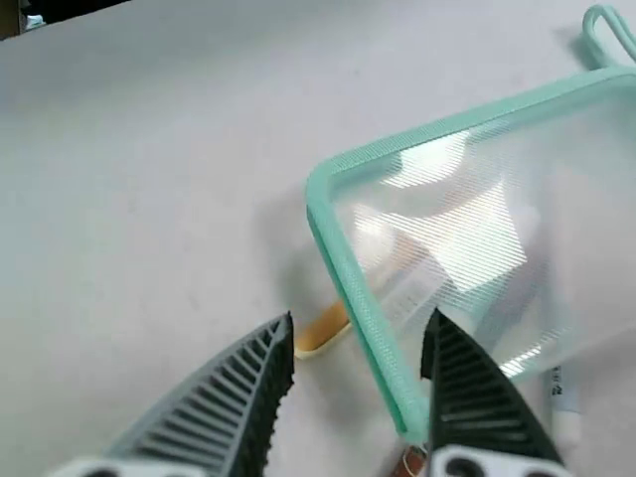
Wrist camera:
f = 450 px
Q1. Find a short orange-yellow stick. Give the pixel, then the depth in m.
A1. 322,330, 0.210 m

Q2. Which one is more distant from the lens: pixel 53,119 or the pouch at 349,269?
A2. Pixel 53,119

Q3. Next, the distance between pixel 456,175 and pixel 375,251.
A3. 0.057 m

